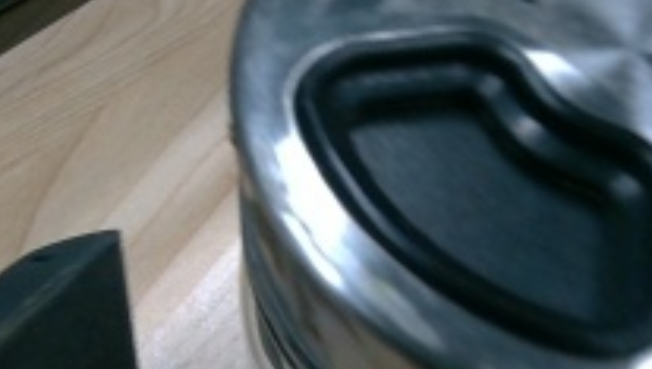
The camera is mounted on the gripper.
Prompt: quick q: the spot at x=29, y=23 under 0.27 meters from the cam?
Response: yes

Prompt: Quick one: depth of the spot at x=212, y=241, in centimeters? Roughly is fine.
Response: around 18 centimeters

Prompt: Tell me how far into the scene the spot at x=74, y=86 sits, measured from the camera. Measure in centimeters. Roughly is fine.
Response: around 20 centimeters

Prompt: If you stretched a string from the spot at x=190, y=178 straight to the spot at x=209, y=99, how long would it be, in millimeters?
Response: around 28 millimeters

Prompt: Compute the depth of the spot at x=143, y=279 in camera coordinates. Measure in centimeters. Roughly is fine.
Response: around 17 centimeters

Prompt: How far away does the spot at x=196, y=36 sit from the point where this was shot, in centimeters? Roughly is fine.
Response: around 22 centimeters

